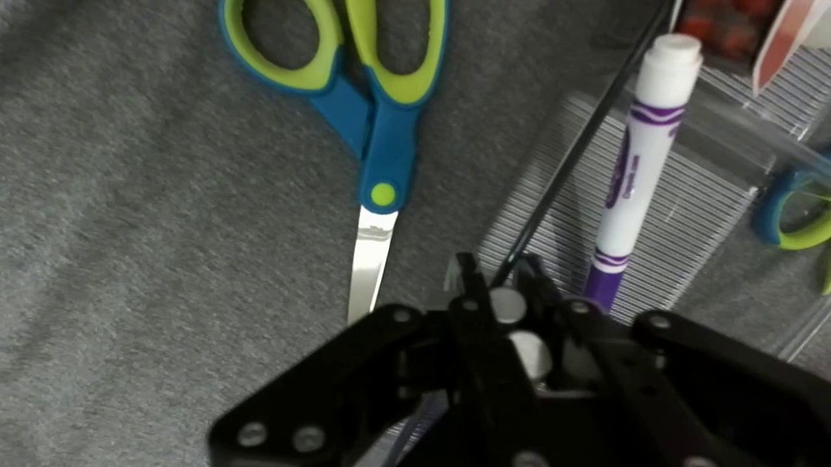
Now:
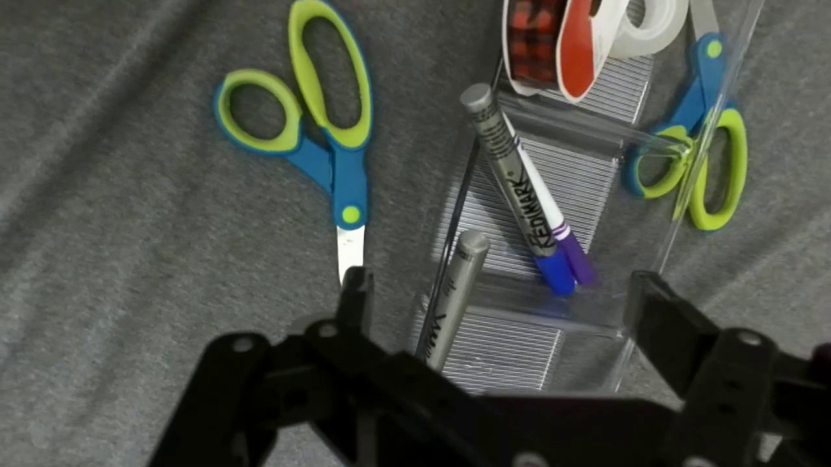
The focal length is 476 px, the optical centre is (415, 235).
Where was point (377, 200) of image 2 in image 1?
[422, 182]
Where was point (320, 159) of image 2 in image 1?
[355, 110]
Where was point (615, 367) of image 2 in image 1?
hidden
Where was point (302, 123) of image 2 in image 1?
[339, 55]
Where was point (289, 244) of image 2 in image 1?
[295, 216]
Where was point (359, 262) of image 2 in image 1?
[383, 258]
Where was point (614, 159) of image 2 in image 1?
[752, 189]
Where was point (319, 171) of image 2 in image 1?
[350, 127]
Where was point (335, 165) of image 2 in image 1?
[374, 122]
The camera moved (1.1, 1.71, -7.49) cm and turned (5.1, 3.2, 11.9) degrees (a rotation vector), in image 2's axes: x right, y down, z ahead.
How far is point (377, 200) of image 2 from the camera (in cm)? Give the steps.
In image 1: (422, 182)
Lens distortion: small
Corrected for the turn = (422, 182) rotated by (-5.1, -3.2, -11.9) degrees = (389, 227)
Parallax in y = 227 - 200 = 27 px
Pixels from centre = 227 - 235 = -8 px
Depth = (focal length * move down - pixels from centre * move ahead) / parallax = (476 * 1.71 - (-8) * (-7.49)) / 27 = (813.96 - 59.92) / 27 = 754.04 / 27 = 27.9 cm
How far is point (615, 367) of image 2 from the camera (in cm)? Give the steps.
In image 1: hidden, so can't triangulate
Estimated depth ≈ 34.9 cm
